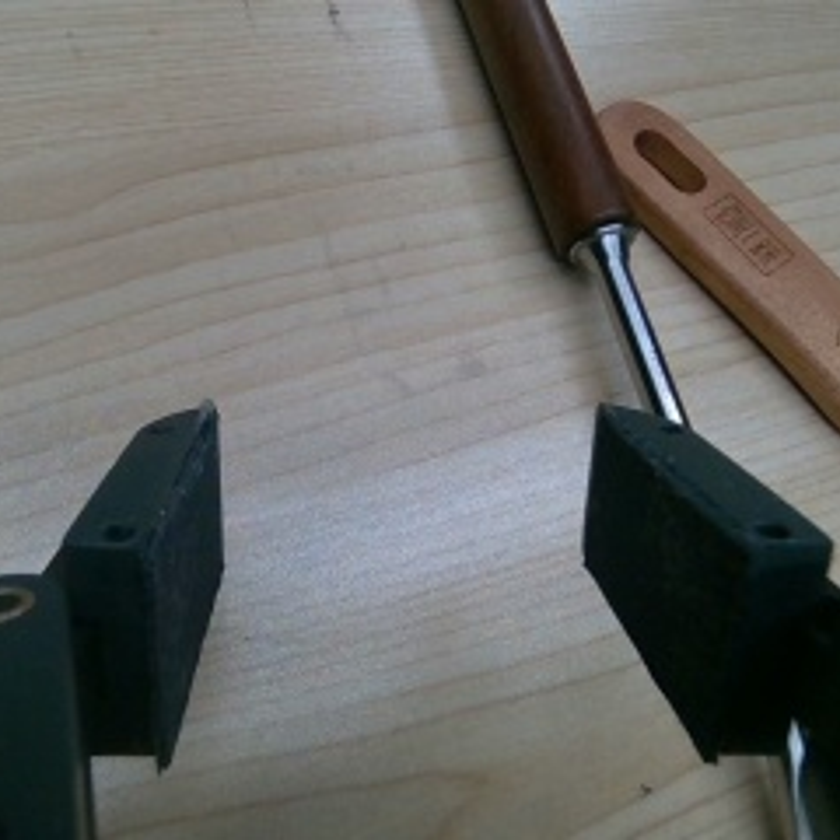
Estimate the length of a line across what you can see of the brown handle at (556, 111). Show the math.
Real span ≈ 1.8 cm
Opposite edges: (508, 131), (586, 100)
Span in pixels = √((586 - 508)² + (131 - 100)²) = 84 px
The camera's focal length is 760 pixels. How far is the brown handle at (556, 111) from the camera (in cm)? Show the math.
Depth = focal length · real span / span in pixels = 760 · 1.8 / 84 = 16.3 cm
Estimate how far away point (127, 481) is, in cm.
8.1
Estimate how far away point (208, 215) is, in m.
0.161
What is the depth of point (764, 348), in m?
0.165
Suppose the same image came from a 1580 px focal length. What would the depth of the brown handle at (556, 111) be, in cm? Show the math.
Depth = focal length · real span / span in pixels = 1580 · 1.8 / 84 = 33.9 cm
